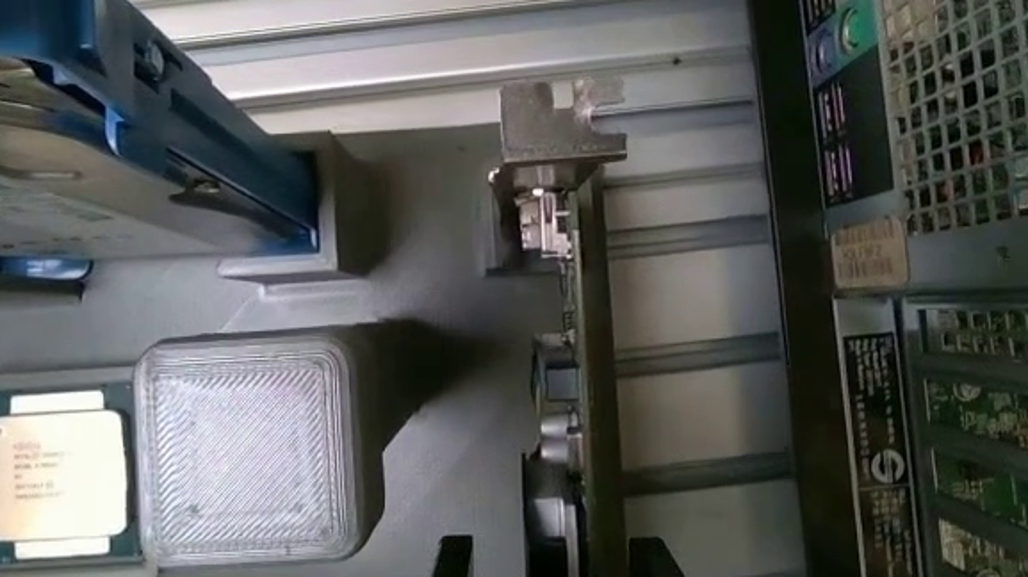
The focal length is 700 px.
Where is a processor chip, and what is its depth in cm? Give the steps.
Pixel: (54, 465)
Edge pixels: (53, 413), (59, 540)
Size in the image = √((59 - 53)² + (540 - 413)²) = 127 px
Physical size ≈ 3.7 cm
Distance from the camera = focal length × physical size / size in the image = 700 × 3.7 / 127 = 20.4 cm
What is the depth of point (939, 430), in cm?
20.2
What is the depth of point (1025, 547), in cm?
16.9
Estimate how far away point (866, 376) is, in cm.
20.6
